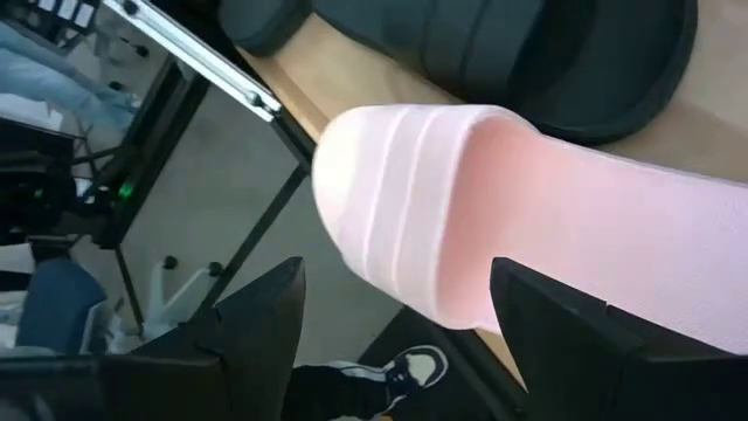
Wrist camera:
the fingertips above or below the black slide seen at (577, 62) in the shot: Below.
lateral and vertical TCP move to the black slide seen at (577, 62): Right 8cm, then up 6cm.
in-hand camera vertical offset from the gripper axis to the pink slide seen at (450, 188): Up 1cm.
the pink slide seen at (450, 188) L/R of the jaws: Right.
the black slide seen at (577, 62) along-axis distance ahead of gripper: 8cm.
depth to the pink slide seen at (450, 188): 15cm.
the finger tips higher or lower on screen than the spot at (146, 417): Higher.
